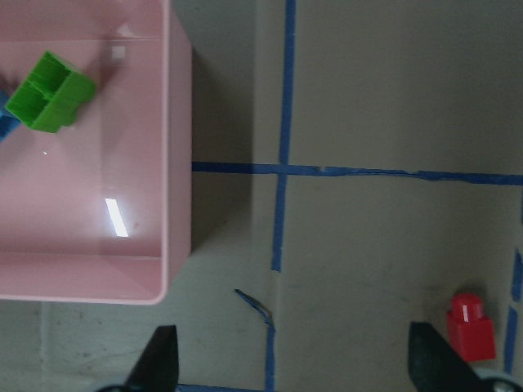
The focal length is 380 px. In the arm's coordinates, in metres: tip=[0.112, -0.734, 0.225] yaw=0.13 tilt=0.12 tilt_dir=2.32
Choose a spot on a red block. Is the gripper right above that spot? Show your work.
Red block: at (471, 330)
Going straight down, the gripper lands at: (291, 248)
Error right in the picture ≈ 0.165 m
Error up in the picture ≈ -0.074 m
Picture right, in the arm's axes = (cos(yaw), sin(yaw)) = (cos(0.13), sin(0.13)) = (0.992, 0.130)
Picture up, in the arm's axes = (-sin(yaw), cos(yaw)) = (-0.130, 0.992)
Move = error right * picture right + error up * picture up = 0.165 * (0.992, 0.130) + (-0.074) * (-0.130, 0.992) = (0.173, -0.052) m
Goal = tip + move = (0.112, -0.734) + (0.173, -0.052) = (0.285, -0.786) m
Distance to move = sqrt(0.173^2 + (-0.052)^2) = 0.181 m
Lined up (within 0.02 m)? 0.181 >= 0.02, so no
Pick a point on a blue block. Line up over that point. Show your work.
Blue block: at (10, 122)
Going straight down, the gripper lands at: (291, 248)
Error right in the picture ≈ -0.280 m
Error up in the picture ≈ 0.135 m
Picture right, in the arm's axes = (cos(yaw), sin(yaw)) = (cos(0.13), sin(0.13)) = (0.992, 0.130)
Picture up, in the arm's axes = (-sin(yaw), cos(yaw)) = (-0.130, 0.992)
Move = error right * picture right + error up * picture up = -0.280 * (0.992, 0.130) + 0.135 * (-0.130, 0.992) = (-0.295, 0.098) m
Goal = tip + move = (0.112, -0.734) + (-0.295, 0.098) = (-0.183, -0.636) m
Distance to move = sqrt((-0.295)^2 + 0.098^2) = 0.311 m
Lined up before moving (within 0.02 m)? 0.311 >= 0.02, so no
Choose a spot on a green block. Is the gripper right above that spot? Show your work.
Green block: at (46, 101)
Going straight down, the gripper lands at: (291, 248)
Error right in the picture ≈ -0.225 m
Error up in the picture ≈ 0.147 m
Picture right, in the arm's axes = (cos(yaw), sin(yaw)) = (cos(0.13), sin(0.13)) = (0.992, 0.130)
Picture up, in the arm's axes = (-sin(yaw), cos(yaw)) = (-0.130, 0.992)
Move = error right * picture right + error up * picture up = -0.225 * (0.992, 0.130) + 0.147 * (-0.130, 0.992) = (-0.242, 0.117) m
Goal = tip + move = (0.112, -0.734) + (-0.242, 0.117) = (-0.130, -0.617) m
Distance to move = sqrt((-0.242)^2 + 0.117^2) = 0.269 m
Lined up (within 0.02 m)? 0.269 >= 0.02, so no
